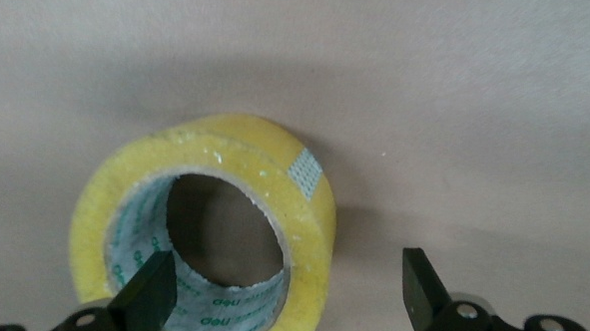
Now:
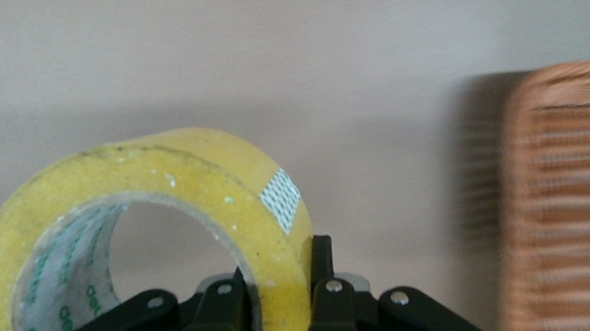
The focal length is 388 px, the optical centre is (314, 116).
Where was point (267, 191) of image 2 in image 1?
moved
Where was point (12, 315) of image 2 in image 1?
moved
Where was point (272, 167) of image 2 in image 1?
moved
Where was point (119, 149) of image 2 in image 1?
moved
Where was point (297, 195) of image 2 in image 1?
moved
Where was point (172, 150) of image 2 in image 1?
moved
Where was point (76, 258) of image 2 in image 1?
moved
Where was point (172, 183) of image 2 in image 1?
moved
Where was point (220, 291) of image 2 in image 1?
on the gripper
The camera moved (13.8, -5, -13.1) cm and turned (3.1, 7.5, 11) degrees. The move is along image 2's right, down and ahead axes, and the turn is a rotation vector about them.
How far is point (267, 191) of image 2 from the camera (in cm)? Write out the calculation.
Match in image 1: it moved, so can't triangulate
Depth: about 12.1 cm
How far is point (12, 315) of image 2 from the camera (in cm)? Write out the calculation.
Match in image 1: it moved, so can't triangulate
Depth: about 11.8 cm
